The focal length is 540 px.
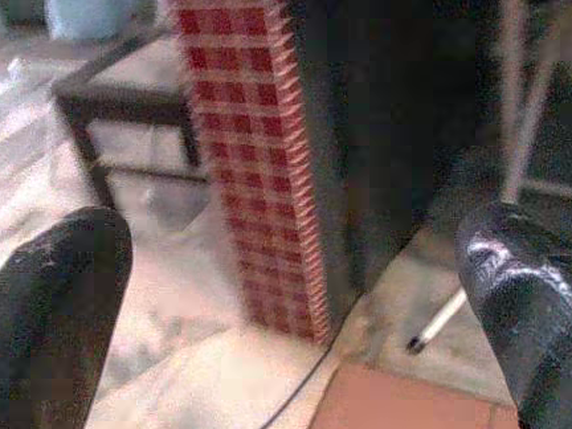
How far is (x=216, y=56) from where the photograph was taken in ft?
2.314

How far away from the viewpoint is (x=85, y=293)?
0.077 meters

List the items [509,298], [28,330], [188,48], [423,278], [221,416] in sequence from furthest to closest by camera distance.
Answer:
[423,278] > [221,416] > [188,48] > [509,298] > [28,330]

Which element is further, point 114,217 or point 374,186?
point 374,186

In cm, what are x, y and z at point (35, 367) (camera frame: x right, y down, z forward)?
(-2.9, 1.8, 6.2)

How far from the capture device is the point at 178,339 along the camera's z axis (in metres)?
1.049

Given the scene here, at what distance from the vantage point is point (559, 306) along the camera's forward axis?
2.84 inches

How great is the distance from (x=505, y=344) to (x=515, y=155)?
918 millimetres

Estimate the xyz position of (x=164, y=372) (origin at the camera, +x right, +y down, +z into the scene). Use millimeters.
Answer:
(-223, 290, 996)

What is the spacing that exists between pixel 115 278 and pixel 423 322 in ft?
3.201

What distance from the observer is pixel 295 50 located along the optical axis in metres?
0.680

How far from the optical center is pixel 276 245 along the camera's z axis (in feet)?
2.904

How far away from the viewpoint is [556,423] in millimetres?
74

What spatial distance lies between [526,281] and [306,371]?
920 millimetres

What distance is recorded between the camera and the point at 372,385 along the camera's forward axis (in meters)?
0.925

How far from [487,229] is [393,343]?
928mm

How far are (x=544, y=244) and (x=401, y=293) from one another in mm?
1017

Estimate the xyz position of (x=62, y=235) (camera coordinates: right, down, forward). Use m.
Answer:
(-0.033, 0.003, 0.080)

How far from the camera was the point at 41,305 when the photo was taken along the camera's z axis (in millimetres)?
66

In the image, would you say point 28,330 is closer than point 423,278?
Yes

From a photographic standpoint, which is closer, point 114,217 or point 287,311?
point 114,217

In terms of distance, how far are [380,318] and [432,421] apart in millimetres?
215

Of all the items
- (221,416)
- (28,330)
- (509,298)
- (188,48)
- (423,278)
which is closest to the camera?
(28,330)
